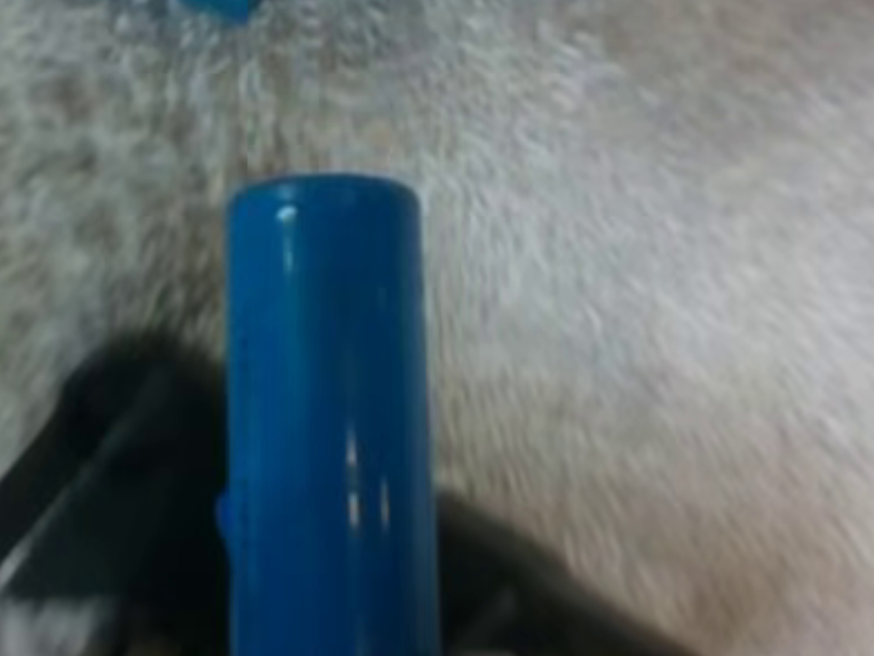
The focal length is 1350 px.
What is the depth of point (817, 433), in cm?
16.2
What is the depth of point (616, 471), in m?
0.165
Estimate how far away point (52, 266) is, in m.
0.164
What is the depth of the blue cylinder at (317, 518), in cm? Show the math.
Actual size ≈ 1.4 cm
Edges: (223, 522), (433, 515)
Size in pixels = √((433 - 223)² + (522 - 515)²) = 210 px
Depth = focal length × actual size / size in pixels = 1350 × 1.4 / 210 = 9.0 cm
